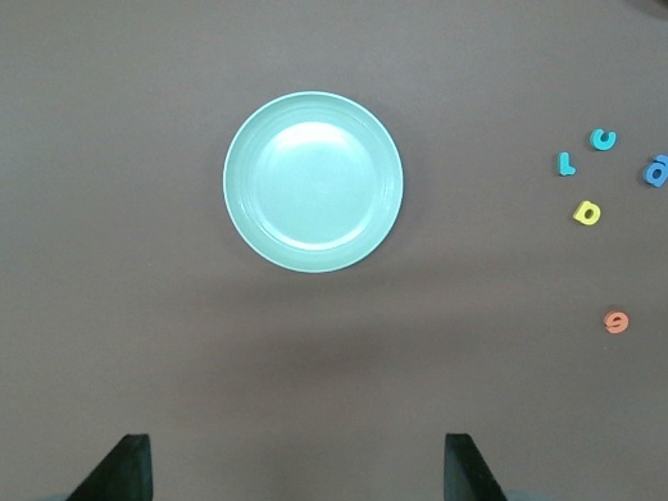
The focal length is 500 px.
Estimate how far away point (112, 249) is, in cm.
58.9
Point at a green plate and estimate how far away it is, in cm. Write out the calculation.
Location: (314, 177)
Edge pixels: (312, 92), (312, 272)
Size in pixels = 272 - 92 = 180 px
True size ≈ 19.6 cm
Depth = focal length · true size / size in pixels = 500 · 19.6 / 180 = 54.4 cm
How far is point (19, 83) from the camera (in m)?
0.556
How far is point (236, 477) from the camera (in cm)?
64.1
